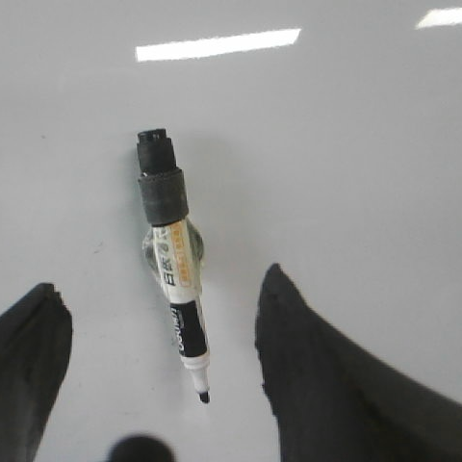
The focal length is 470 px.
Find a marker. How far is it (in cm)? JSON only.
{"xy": [173, 247], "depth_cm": 21.4}
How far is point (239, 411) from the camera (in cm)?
27.3
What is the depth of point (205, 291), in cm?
24.9
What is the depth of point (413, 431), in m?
0.06
